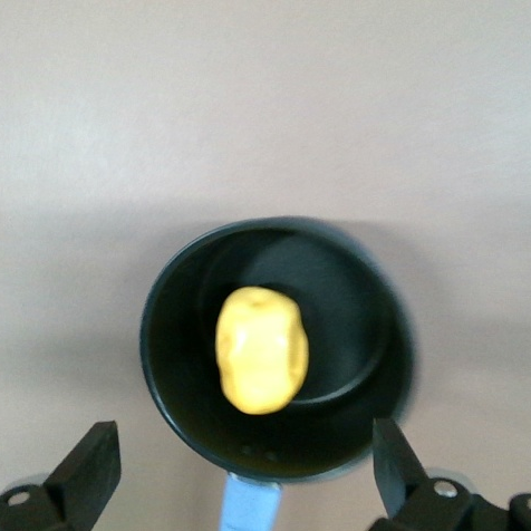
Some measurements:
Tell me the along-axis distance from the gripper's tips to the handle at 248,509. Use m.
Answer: About 0.104 metres, forward only.
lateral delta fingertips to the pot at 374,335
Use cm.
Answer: My estimate is 8.7 centimetres right.
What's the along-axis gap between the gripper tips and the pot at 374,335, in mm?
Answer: 159 millimetres forward.
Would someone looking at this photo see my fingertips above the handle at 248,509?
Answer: Yes.
